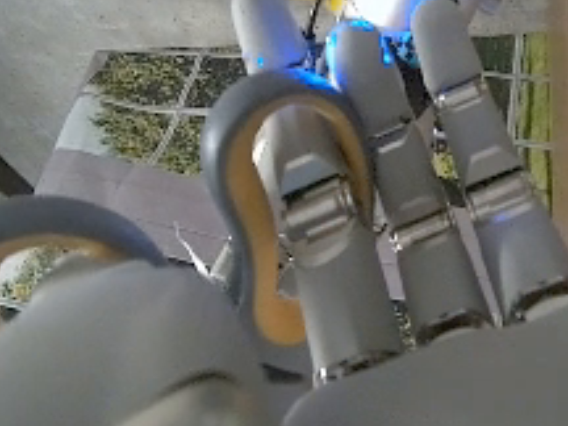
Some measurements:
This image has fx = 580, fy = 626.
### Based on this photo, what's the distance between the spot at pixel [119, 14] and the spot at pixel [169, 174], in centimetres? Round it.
42

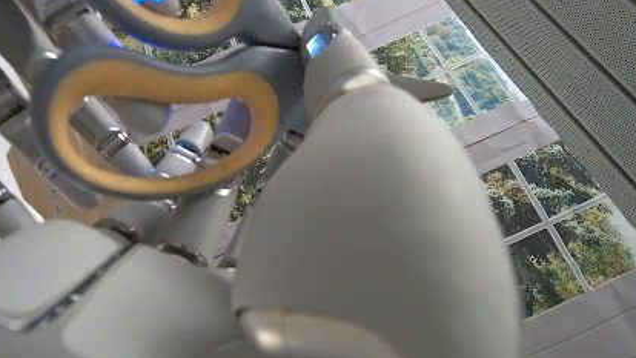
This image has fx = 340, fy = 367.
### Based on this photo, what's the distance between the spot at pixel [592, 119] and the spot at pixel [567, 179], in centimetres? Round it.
93

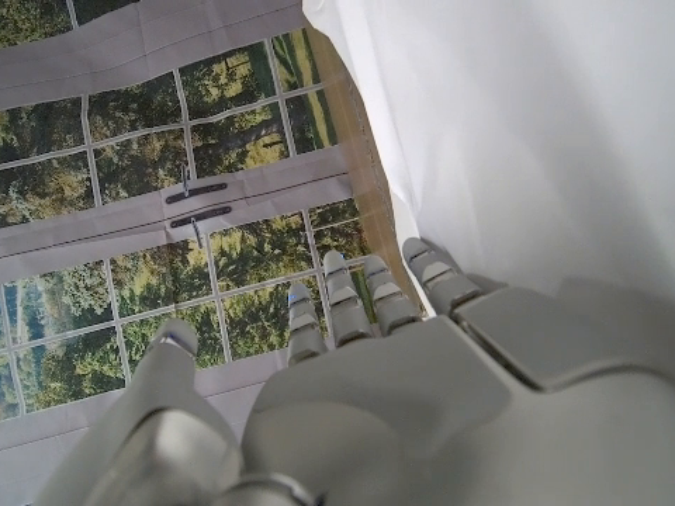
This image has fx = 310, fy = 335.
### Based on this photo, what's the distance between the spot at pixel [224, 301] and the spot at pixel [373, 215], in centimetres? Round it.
33

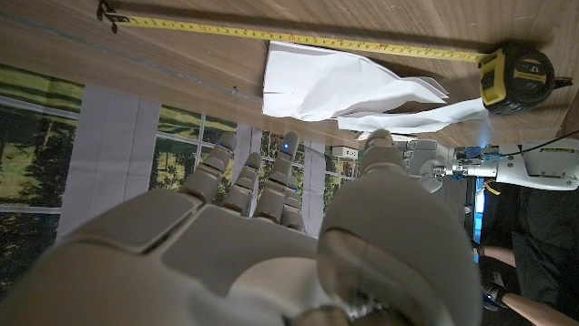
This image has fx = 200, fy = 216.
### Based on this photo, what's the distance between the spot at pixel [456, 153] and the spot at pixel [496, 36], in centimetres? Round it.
31

